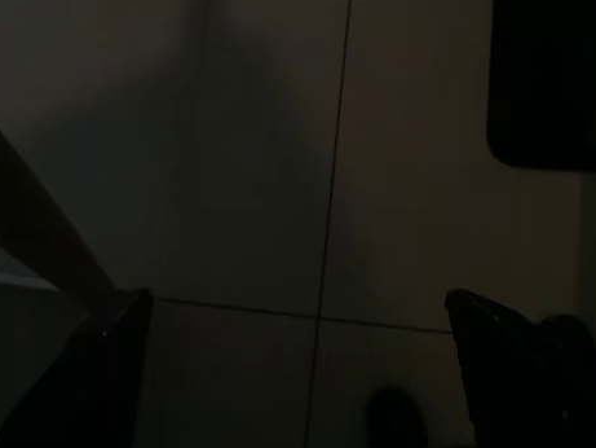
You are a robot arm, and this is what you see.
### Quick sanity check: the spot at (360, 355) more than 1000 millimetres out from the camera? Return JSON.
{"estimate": false}

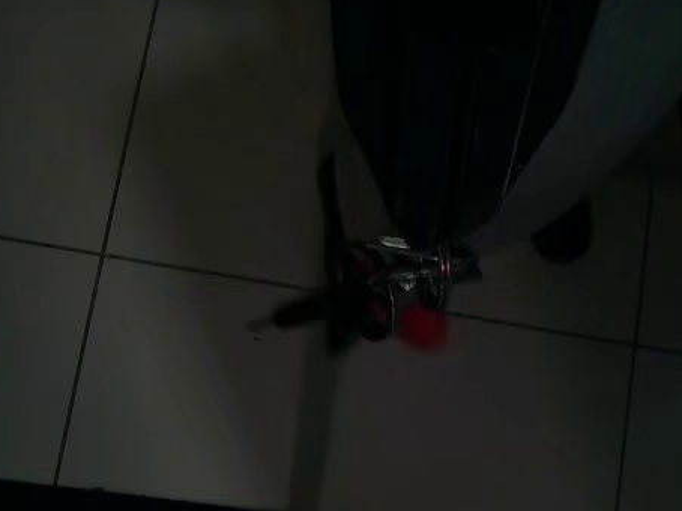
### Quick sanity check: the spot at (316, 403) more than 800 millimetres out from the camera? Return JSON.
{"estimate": false}

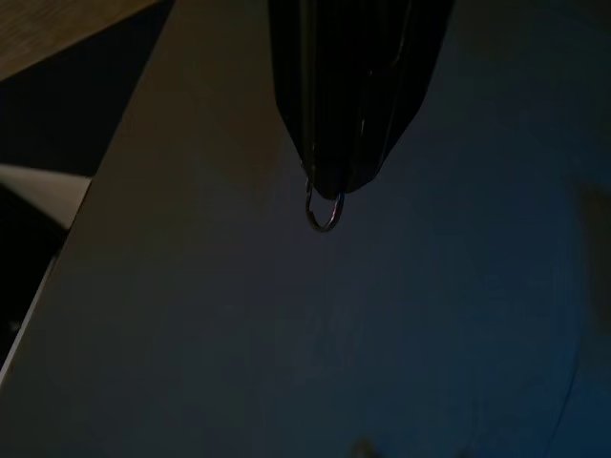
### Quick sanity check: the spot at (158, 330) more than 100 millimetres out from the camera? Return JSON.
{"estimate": true}

